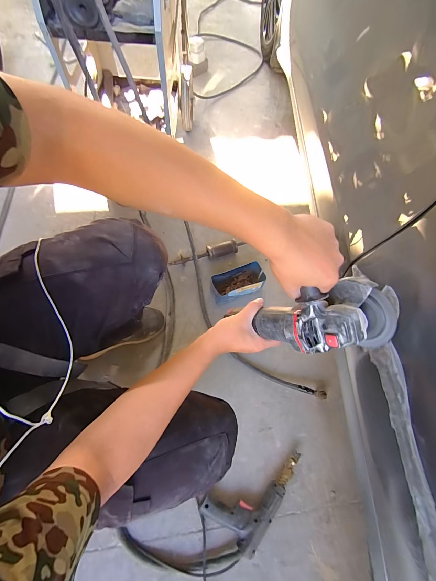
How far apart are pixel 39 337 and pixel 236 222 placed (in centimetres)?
34.6

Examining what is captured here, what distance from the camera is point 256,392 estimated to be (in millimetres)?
738

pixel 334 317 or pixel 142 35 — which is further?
pixel 142 35

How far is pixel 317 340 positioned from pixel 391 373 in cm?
10.0

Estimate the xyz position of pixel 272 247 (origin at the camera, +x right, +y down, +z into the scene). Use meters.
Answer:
(0.060, -0.047, 0.282)

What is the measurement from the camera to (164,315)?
2.607 ft

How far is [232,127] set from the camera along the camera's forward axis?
1187mm

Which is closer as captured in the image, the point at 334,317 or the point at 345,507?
the point at 334,317

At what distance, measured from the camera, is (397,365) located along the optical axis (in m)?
0.331

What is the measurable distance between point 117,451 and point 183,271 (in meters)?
0.609

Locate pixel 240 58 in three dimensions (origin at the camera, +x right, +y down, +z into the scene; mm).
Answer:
(123, -1248, 1368)

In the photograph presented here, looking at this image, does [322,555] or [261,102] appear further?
[261,102]

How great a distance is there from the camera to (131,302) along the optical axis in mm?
410

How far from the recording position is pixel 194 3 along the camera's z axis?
5.042 ft

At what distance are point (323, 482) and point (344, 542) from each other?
0.122 meters

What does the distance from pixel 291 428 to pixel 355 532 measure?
0.842 feet

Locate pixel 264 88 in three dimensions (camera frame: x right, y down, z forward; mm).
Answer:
(232, -1014, 1276)

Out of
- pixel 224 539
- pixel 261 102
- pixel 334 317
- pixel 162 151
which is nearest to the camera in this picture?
pixel 162 151

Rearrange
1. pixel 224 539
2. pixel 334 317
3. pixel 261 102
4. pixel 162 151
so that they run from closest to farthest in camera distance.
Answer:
pixel 162 151
pixel 334 317
pixel 224 539
pixel 261 102

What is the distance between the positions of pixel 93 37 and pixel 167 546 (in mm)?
1257

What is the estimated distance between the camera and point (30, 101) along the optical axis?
0.614ft

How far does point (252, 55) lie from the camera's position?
54.62 inches

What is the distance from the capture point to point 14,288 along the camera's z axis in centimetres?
35.6
